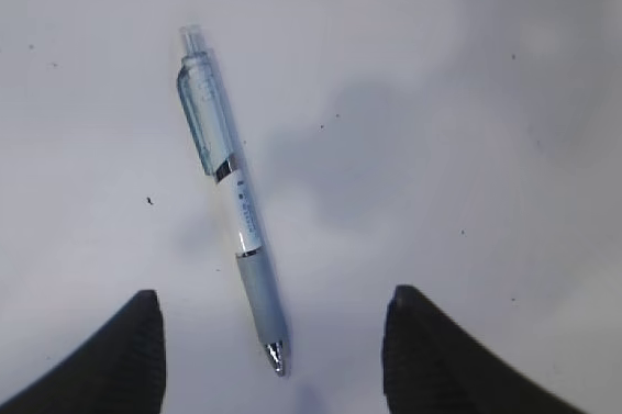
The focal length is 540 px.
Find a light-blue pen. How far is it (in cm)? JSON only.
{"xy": [230, 185], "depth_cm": 22.4}
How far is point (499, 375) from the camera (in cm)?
8.2
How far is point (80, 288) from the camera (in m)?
0.233
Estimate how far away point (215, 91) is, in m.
0.224
